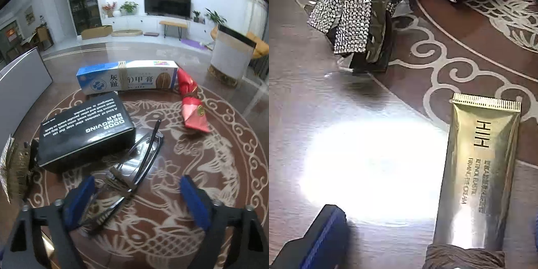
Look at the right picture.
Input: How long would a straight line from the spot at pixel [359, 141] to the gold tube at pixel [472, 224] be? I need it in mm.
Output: 68 mm
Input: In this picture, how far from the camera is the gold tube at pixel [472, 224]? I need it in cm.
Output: 10.7 cm
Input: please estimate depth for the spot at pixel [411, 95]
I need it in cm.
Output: 16.0 cm
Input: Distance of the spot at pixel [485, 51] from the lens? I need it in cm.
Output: 17.2 cm
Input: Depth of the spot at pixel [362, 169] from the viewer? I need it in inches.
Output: 5.5 in
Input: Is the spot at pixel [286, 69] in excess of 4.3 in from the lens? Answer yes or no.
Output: Yes
